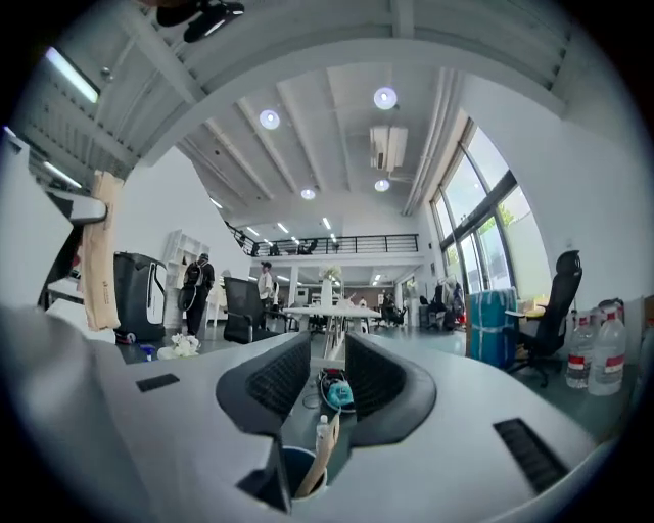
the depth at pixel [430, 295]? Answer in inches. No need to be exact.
176 inches
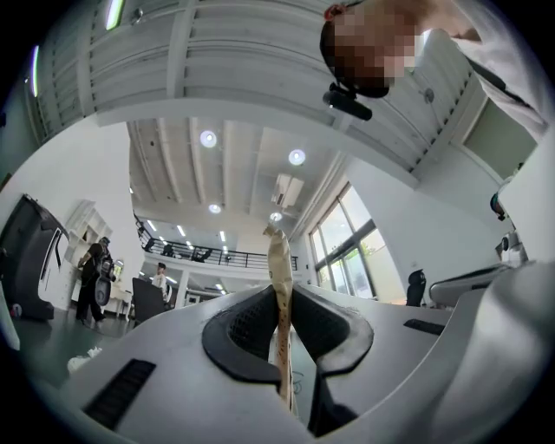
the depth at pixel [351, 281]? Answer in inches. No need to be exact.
133 inches
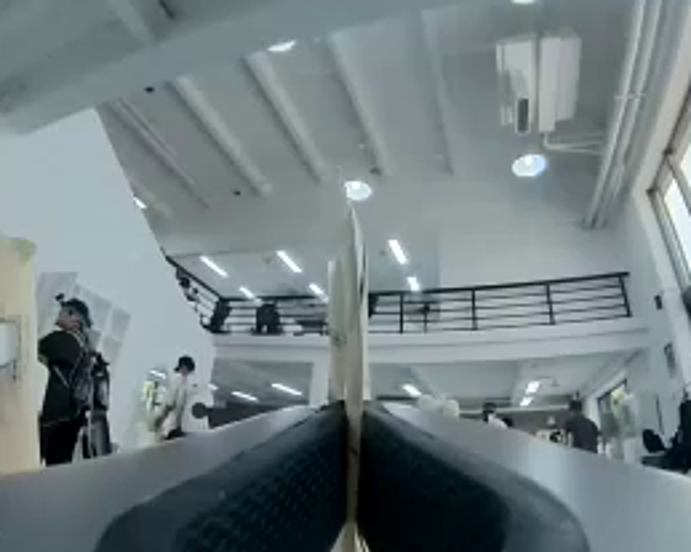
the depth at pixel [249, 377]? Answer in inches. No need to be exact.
306 inches
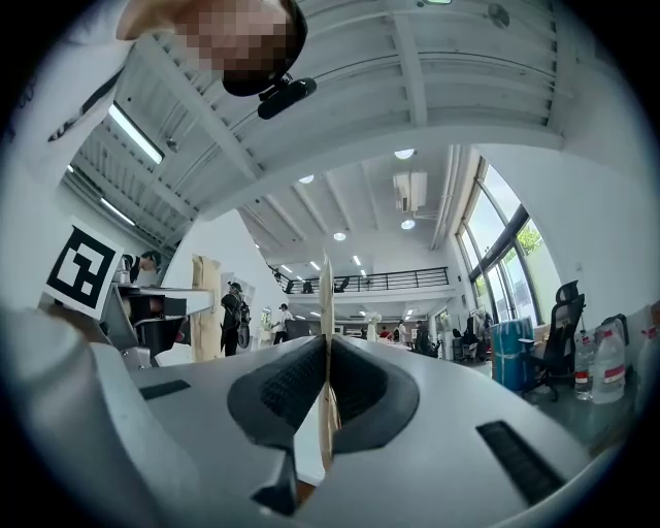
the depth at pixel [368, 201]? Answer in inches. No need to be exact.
226 inches
